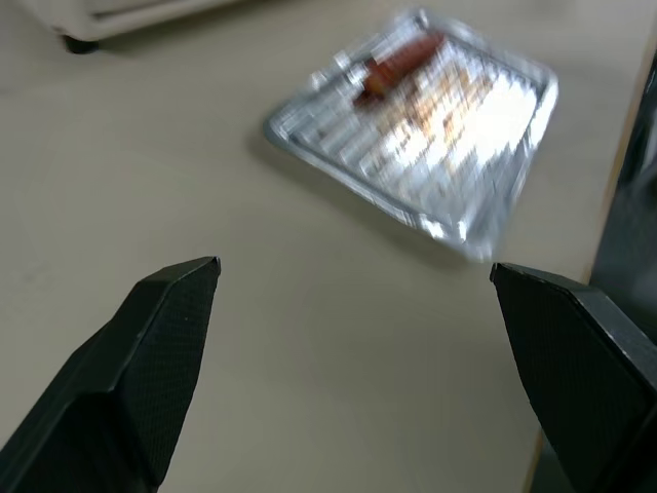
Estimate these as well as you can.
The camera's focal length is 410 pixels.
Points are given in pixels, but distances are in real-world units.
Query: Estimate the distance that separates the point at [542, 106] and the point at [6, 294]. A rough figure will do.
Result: 329 mm.
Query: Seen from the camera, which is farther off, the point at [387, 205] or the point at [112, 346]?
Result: The point at [387, 205].
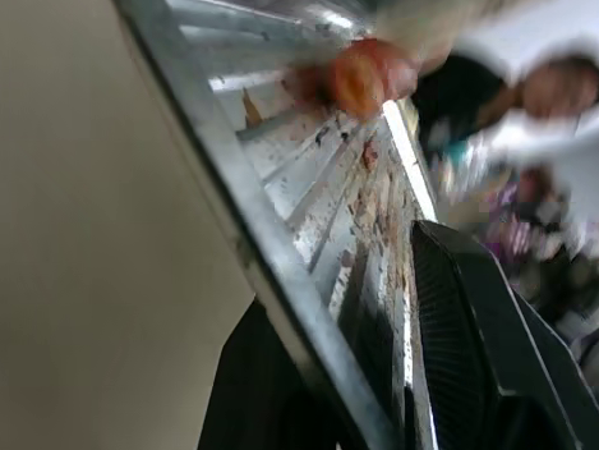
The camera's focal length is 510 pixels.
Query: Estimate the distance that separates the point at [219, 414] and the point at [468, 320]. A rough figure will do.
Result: 33 mm.
